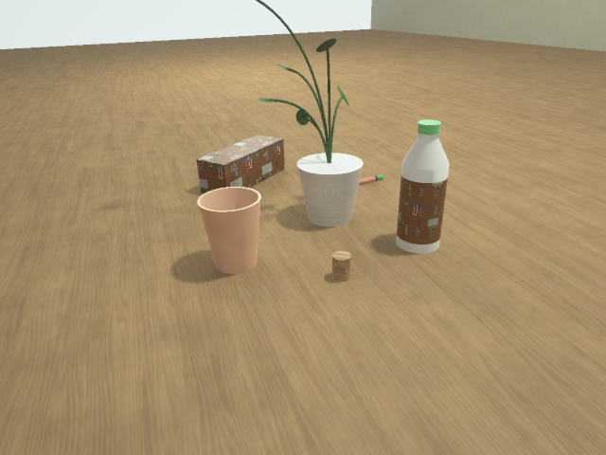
The camera is separated from the bottle at [422, 191] by 62.0cm.
Comparing the box at [241, 163] with the cylinder at [341, 265], the nearer to the camera is the cylinder.
Along the camera's viewing axis, point [1, 108] is 171.0cm out.
Comparing point [329, 208] with point [230, 289], the nearer to the camera is point [230, 289].
Point [429, 354] has a depth from the camera of 47.5cm.
The segment joining the bottle at [422, 191] and the cylinder at [341, 265] has a length of 15.4cm.
